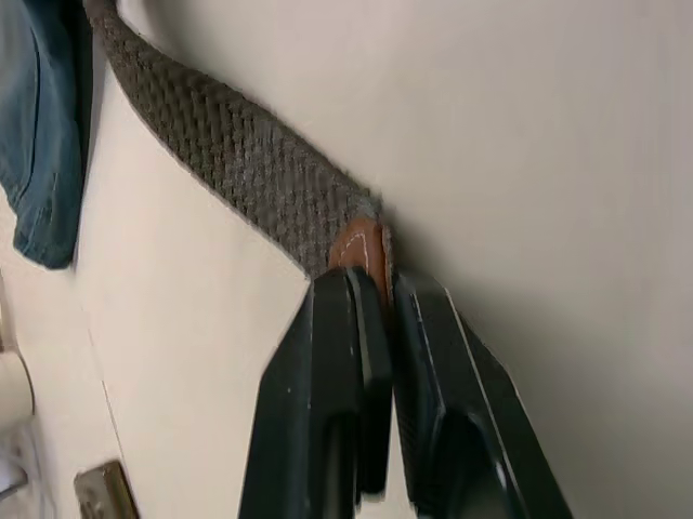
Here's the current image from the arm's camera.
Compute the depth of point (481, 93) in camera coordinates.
8.5 centimeters.

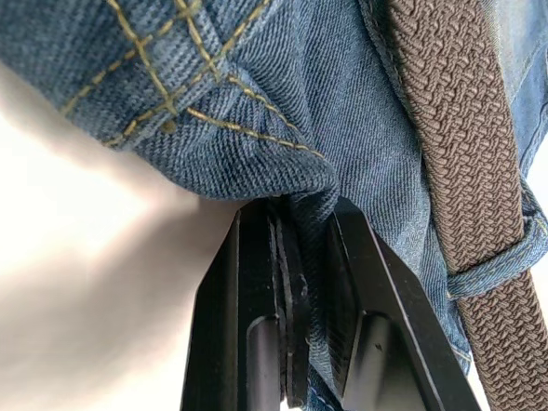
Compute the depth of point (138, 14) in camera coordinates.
5.1 centimeters.

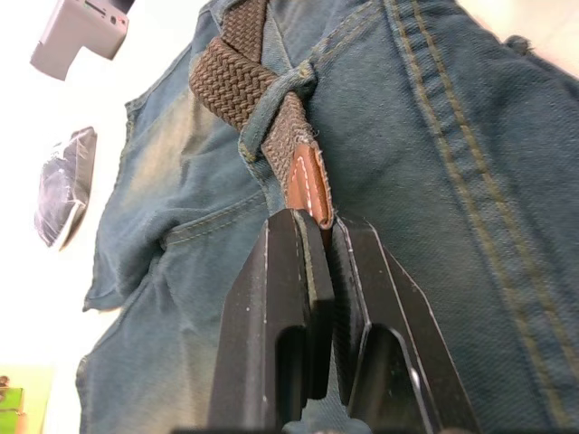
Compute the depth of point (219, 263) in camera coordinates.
21.0 centimeters.

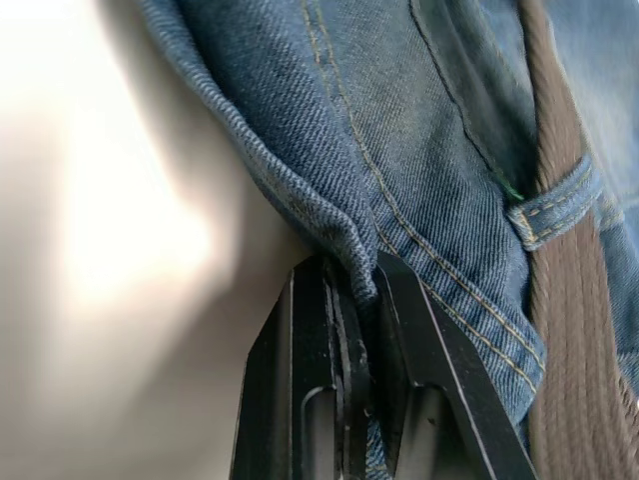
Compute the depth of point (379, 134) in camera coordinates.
10.8 centimeters.

